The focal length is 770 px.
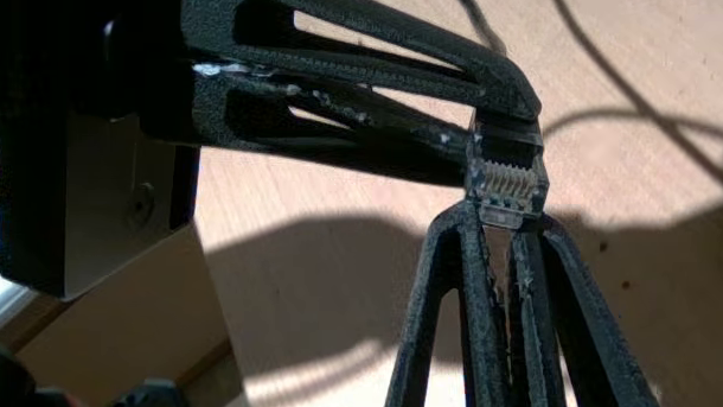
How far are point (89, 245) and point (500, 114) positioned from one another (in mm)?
91

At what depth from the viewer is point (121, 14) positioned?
6.03 inches

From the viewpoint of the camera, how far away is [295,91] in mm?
153

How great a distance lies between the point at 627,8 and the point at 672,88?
0.067m

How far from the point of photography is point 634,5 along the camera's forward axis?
0.416 metres

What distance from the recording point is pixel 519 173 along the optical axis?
13.3 centimetres

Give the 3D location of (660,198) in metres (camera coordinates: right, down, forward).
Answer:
(0.139, -0.002, 0.344)

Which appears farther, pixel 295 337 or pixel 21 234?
pixel 295 337

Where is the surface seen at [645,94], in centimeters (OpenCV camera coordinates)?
(14.5, -5.6, 38.1)

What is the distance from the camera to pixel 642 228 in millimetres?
340

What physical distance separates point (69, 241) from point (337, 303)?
27.4 cm

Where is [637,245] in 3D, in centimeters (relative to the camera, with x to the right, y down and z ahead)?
(12.6, 1.9, 33.7)

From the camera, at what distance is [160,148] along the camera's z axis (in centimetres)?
17.9

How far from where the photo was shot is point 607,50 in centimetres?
41.1

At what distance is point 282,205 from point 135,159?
32.9cm

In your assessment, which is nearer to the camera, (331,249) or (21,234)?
(21,234)

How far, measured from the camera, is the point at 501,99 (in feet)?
0.478

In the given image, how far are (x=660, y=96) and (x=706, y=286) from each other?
0.111 metres

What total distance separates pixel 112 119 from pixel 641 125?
0.284 metres

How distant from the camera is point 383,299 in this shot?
1.343ft
